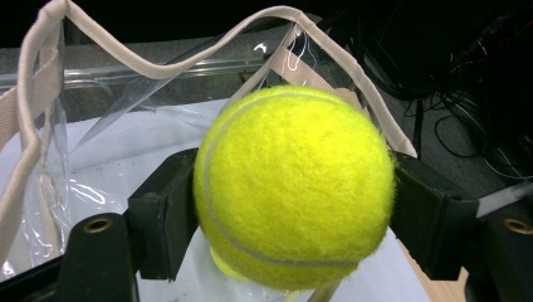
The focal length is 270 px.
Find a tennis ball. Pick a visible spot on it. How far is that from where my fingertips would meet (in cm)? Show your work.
Where the fingertips would meet: at (287, 166), depth ≈ 11.2 cm
Tennis ball: at (293, 184), depth ≈ 6.9 cm
Ahead = object depth - fingertip depth = 6.9 - 11.2 = -4.3 cm
Right of the fingertips ≈ -0.2 cm
Down from the fingertips ≈ 0.2 cm
Total distance = √(ahead² + right² + down²) = √((-4.3)² + (-0.2)² + 0.2²) = 4.3 cm
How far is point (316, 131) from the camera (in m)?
0.07
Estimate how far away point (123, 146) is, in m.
0.32
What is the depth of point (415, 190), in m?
0.08
